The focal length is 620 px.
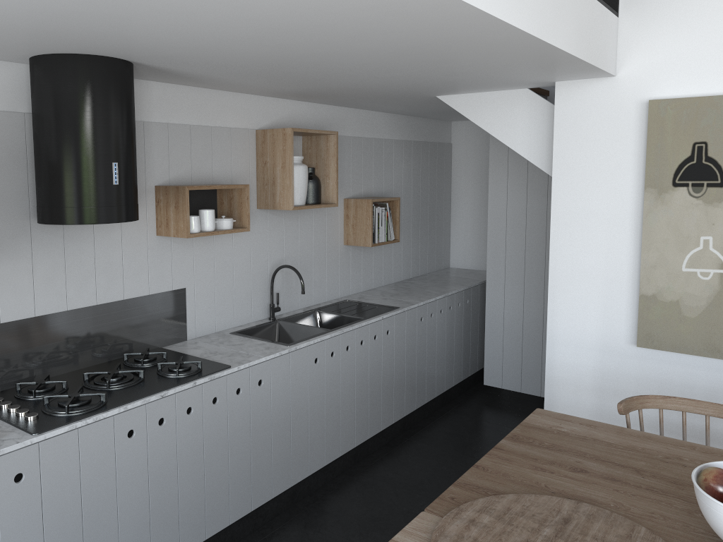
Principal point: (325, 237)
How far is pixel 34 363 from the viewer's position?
279 cm

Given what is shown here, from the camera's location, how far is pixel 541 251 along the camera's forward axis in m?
4.65

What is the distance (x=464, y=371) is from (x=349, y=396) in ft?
5.45

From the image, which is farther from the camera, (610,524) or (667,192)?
(667,192)

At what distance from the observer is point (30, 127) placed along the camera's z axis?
2704mm

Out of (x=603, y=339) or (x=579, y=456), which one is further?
(x=603, y=339)

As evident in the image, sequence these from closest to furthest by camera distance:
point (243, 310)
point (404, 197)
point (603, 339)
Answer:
1. point (603, 339)
2. point (243, 310)
3. point (404, 197)

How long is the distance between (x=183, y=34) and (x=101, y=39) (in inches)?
12.2

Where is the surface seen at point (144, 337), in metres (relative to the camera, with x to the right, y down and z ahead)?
(-0.94, 0.52, 3.25)

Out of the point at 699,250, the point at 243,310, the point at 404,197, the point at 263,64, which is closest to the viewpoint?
the point at 263,64

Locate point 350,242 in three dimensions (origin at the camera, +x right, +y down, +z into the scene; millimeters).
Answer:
(184, 36, 4586)

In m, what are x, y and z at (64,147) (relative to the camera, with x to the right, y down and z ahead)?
(-1.04, -0.36, 2.49)

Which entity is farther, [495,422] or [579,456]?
[495,422]

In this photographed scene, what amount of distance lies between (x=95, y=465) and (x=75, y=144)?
1.26 m

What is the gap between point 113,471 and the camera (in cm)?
248

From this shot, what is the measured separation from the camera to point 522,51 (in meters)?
2.46

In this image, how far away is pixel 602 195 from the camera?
3.22 metres

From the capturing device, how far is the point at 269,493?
3248 millimetres

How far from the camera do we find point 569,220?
10.9 feet

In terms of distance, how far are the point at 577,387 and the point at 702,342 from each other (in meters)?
0.68

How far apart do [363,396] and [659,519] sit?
2352 millimetres

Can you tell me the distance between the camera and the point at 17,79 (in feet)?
8.72

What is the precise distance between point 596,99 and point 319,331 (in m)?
1.98
